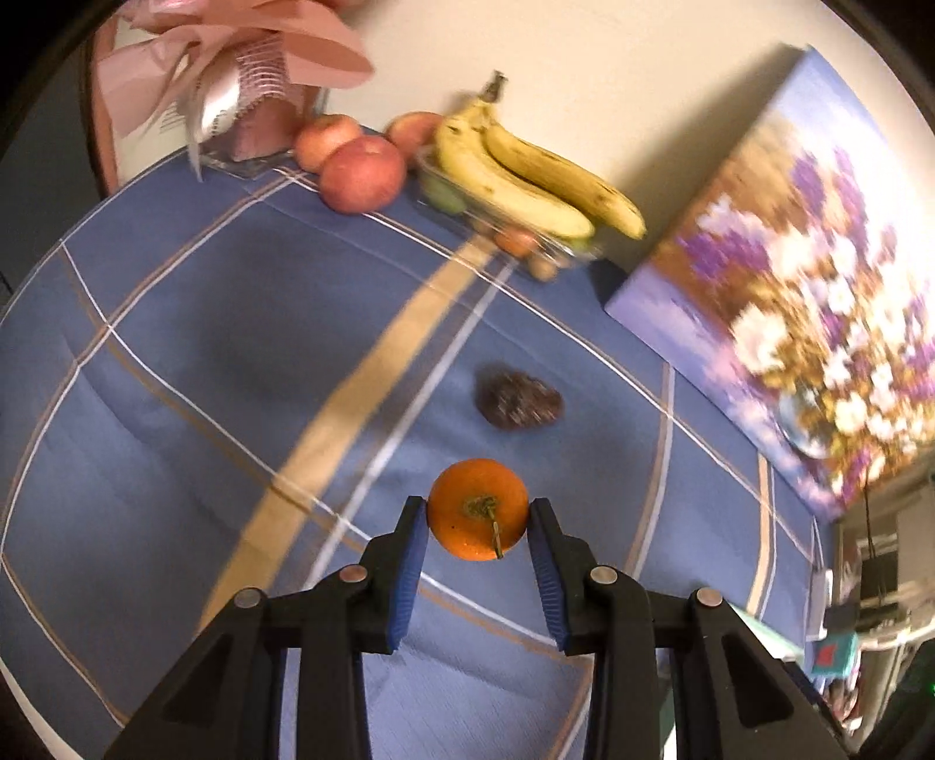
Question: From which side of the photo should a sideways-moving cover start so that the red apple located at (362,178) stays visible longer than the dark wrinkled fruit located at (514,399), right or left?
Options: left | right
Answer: right

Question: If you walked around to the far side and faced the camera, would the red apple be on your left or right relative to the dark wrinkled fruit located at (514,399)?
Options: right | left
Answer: right

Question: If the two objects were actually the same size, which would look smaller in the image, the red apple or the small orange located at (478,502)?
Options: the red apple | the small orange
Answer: the red apple

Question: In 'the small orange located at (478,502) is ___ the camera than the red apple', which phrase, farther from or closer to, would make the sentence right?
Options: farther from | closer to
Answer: closer to

